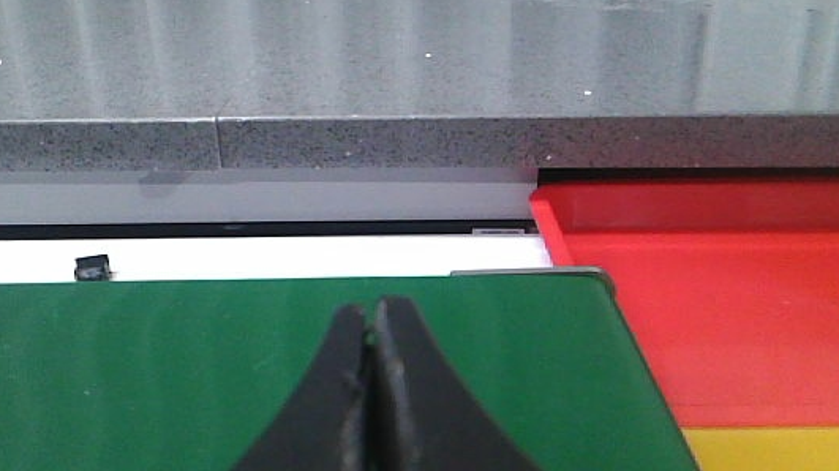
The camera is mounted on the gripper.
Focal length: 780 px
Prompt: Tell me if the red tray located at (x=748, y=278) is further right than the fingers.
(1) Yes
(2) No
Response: 1

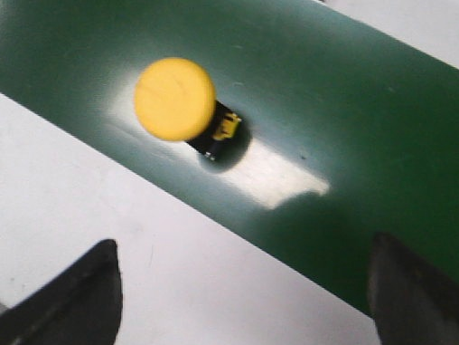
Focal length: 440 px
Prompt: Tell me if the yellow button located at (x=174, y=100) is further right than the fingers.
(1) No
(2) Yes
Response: 1

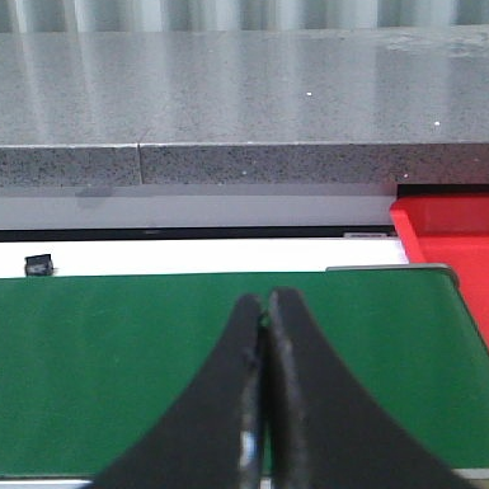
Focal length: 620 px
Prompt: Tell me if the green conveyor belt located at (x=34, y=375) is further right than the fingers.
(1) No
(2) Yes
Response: 1

